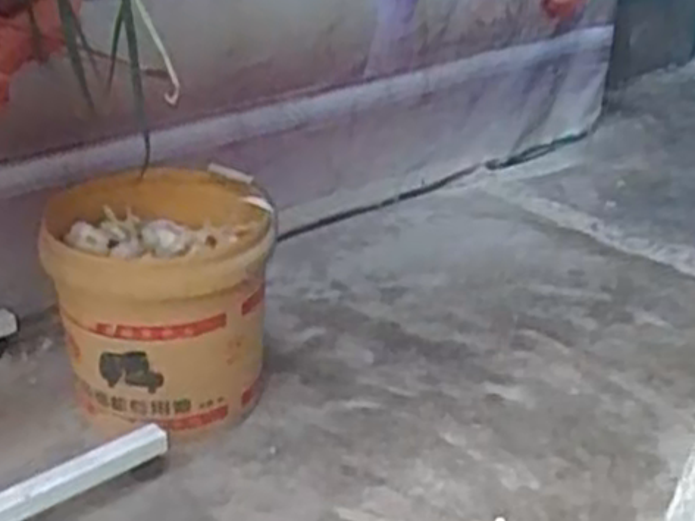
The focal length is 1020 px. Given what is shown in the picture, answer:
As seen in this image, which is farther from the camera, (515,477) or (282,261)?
(282,261)

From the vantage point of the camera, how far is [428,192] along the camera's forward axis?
5.834 ft

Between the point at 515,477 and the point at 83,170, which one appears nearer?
the point at 515,477

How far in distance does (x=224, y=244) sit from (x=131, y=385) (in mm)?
190

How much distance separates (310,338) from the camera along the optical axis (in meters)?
1.382

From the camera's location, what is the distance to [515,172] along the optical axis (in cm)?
184.9

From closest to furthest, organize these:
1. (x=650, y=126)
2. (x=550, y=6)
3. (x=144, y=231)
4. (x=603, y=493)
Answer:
(x=603, y=493)
(x=144, y=231)
(x=550, y=6)
(x=650, y=126)

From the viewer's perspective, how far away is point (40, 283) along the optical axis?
1.321 metres

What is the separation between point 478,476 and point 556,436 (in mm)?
122

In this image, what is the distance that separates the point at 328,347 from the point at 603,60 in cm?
96.1

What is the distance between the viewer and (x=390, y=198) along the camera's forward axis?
1.765m

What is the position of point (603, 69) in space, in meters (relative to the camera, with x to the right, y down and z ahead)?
(0.507, -0.377, 2.024)

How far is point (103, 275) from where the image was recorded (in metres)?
1.062

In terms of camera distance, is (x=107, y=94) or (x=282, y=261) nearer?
(x=107, y=94)

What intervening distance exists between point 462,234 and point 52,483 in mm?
845

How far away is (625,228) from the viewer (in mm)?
1641

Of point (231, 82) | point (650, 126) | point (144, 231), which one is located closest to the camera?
point (144, 231)

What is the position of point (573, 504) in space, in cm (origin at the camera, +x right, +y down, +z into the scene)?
(24.5, 26.4, 108.2)

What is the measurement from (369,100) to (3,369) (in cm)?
68.0

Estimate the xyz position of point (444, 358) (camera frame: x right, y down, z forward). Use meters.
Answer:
(0.127, 0.129, 1.323)

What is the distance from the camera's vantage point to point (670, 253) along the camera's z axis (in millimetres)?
1588

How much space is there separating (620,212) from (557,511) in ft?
2.380

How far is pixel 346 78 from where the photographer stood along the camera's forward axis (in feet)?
4.828
